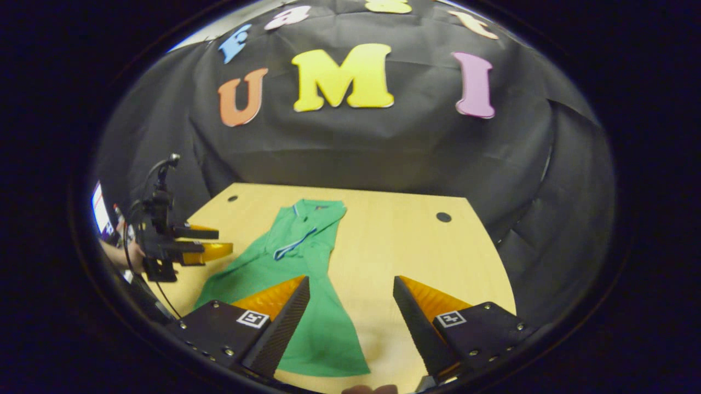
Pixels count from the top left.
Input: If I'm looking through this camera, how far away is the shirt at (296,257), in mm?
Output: Somewhere near 379 millimeters.
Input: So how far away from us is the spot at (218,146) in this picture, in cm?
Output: Estimated at 66.0 centimeters.
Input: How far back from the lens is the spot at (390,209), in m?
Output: Roughly 0.561 meters.
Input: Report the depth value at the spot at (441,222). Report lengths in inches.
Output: Looks like 19.0 inches.
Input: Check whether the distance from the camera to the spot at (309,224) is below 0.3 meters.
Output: no
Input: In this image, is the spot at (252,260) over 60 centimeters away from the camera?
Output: no
